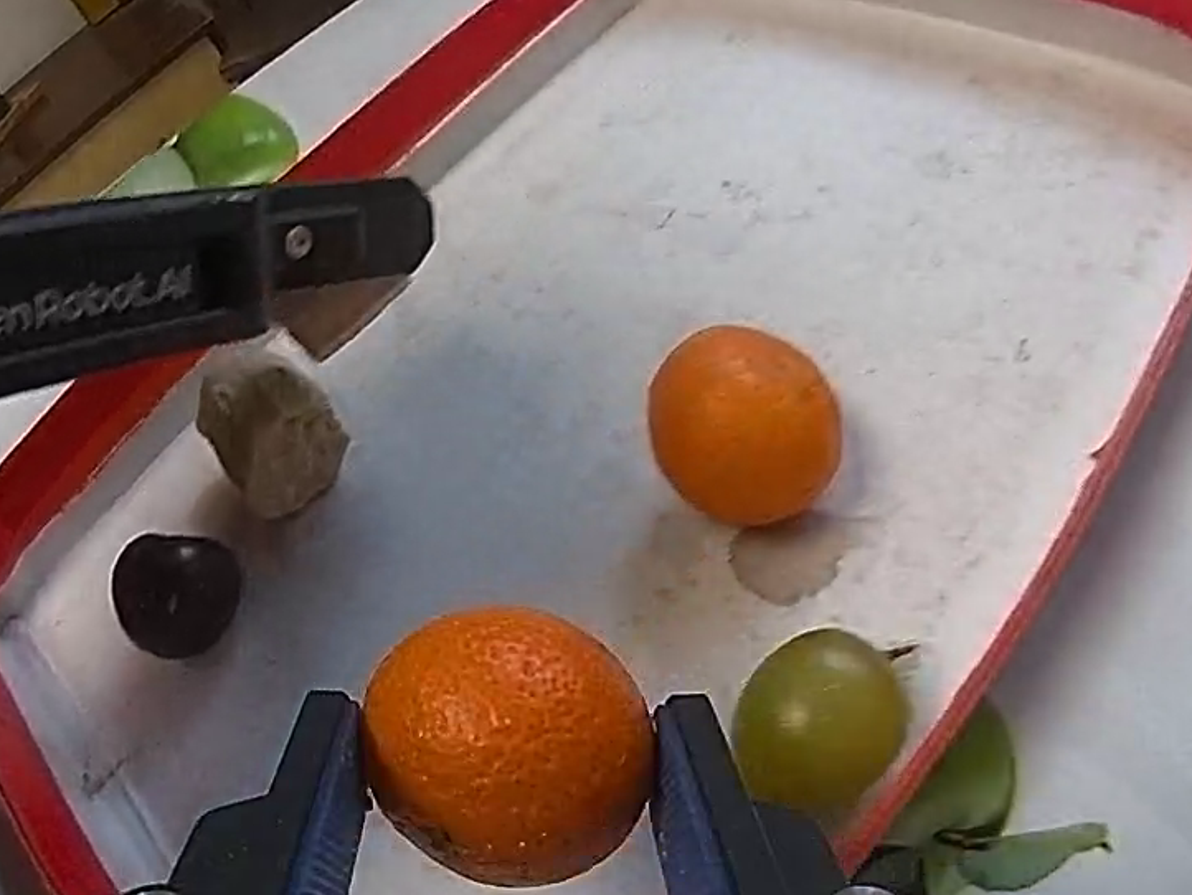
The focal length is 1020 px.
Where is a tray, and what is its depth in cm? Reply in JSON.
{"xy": [964, 161], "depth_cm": 21.4}
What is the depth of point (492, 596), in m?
0.195
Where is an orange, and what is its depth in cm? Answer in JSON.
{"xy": [506, 735], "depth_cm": 11.0}
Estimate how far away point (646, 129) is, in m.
0.261
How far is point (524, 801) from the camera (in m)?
0.108
